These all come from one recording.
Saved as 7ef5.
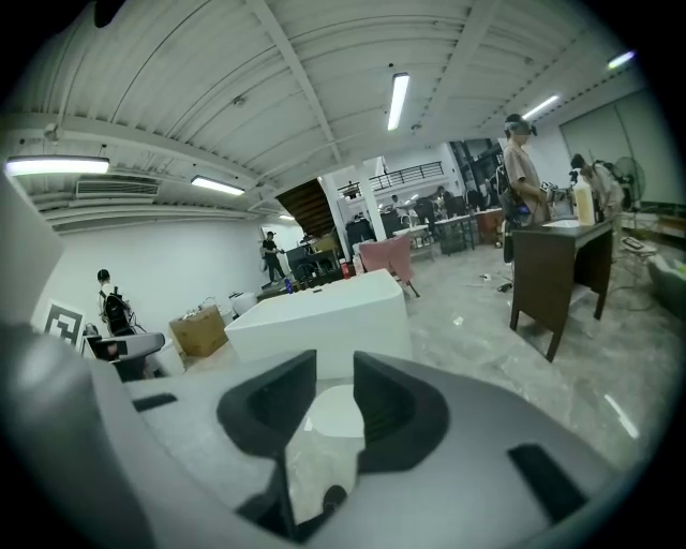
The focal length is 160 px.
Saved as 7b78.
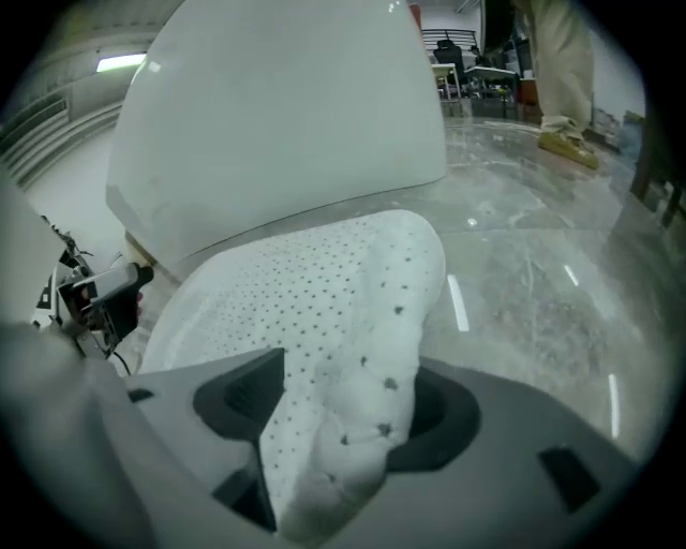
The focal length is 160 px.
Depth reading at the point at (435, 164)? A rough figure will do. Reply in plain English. Along the camera's viewing axis, the point at (435, 164) is 0.2 m out.
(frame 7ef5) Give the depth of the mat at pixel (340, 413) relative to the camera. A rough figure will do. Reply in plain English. The mat at pixel (340, 413) sits 0.8 m from the camera.
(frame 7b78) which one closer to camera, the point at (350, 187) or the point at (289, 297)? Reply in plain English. Weighing the point at (350, 187) against the point at (289, 297) for camera distance, the nearer is the point at (289, 297).
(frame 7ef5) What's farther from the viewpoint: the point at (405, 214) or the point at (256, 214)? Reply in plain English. In terms of distance to the camera, between the point at (405, 214) and the point at (256, 214) the larger belongs to the point at (256, 214).
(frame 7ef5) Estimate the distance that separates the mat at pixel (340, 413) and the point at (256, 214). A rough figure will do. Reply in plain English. Taking depth into account, the mat at pixel (340, 413) and the point at (256, 214) are 4.9 m apart.
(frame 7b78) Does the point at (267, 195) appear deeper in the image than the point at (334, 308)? yes
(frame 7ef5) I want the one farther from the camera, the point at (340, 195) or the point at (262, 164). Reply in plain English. Given the point at (340, 195) and the point at (262, 164), the farther one from the lens is the point at (340, 195).
